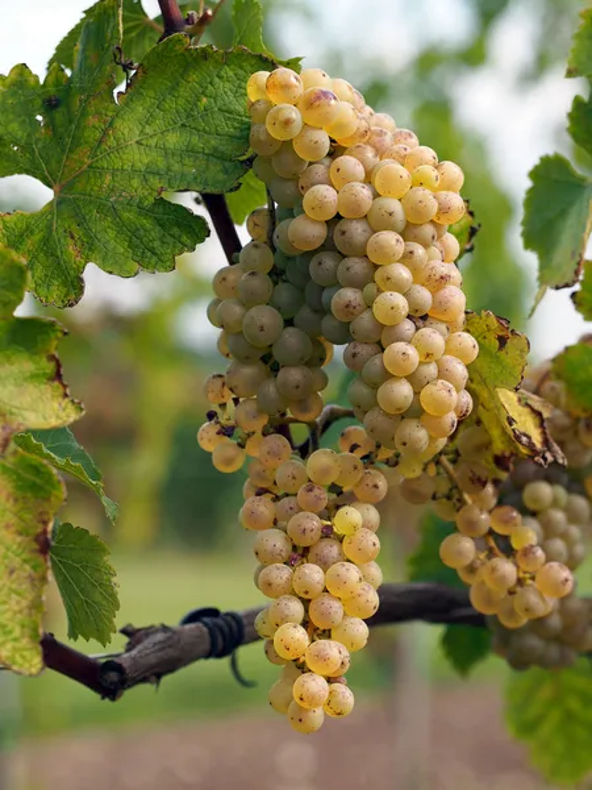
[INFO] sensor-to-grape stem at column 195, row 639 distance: 562mm
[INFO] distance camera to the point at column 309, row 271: 501mm
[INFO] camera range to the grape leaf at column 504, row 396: 514mm
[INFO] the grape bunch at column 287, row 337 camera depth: 503mm
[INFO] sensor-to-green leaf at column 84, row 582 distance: 539mm
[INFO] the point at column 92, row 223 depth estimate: 524mm
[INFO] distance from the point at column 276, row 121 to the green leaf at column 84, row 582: 184mm
